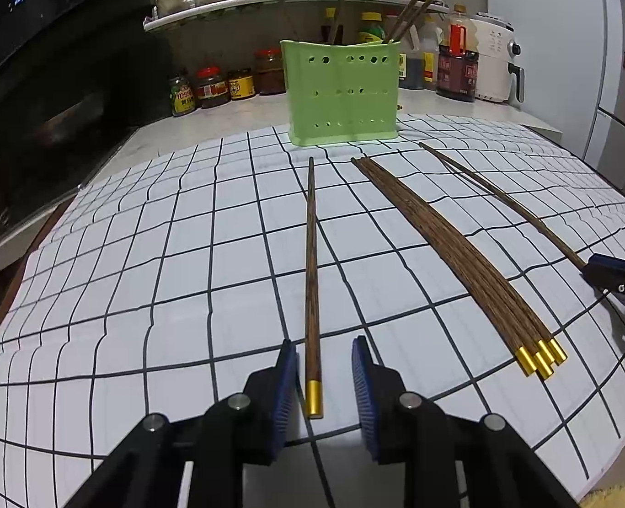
### For the log: distance between the brown chopstick @ (311, 270) and the green perforated utensil holder @ (344, 92)? Round it.
approximately 24 cm

### What's the depth of the checked mat @ (139, 293) in this frame? Round it.
approximately 17 cm

### Tell me by how much the green perforated utensil holder @ (344, 92) is farther from the camera than the brown chopstick @ (311, 270). Round it.
approximately 13 cm

### What's the spatial distance between the surface at (166, 425) and the checked mat @ (139, 293)? Round it.
approximately 13 cm

### The surface at (479, 156) is how far from the camera? Round it.
approximately 30 cm

